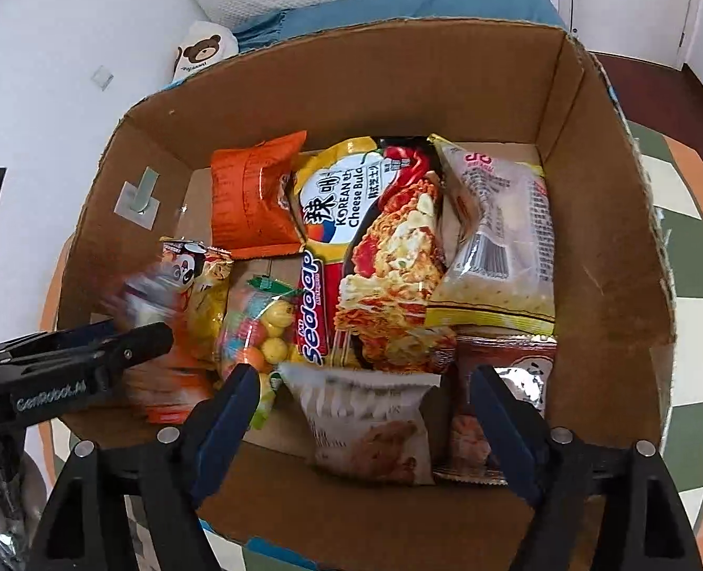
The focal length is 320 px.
Identify the one closer to the camera: the candy-ball bag at column 261, row 330 or the white cookie pack at column 366, row 419.
Answer:
Going with the white cookie pack.
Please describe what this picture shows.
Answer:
An open cardboard box holds an assortment of packaged foods, including a noodle packet and several snack packets, with black gripper parts visible in the foreground.
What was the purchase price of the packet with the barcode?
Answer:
The photo cannot show its price.
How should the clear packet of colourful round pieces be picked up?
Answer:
Grip it gently, without crushing the contents.
Please tell me the depth of the pale wafer pack at column 503, row 241 as seen from the camera. (in inches) A rough figure will do.
Answer:
Looks like 6 inches.
The Korean cheese noodle pack at column 382, row 220 is how far from the camera in inches? A rough figure will do.
Answer:
It's 7 inches away.
How far off is the orange bag at column 253, row 199 from whoever took this picture in inches? A rough figure will do.
Answer:
The depth is 8 inches.
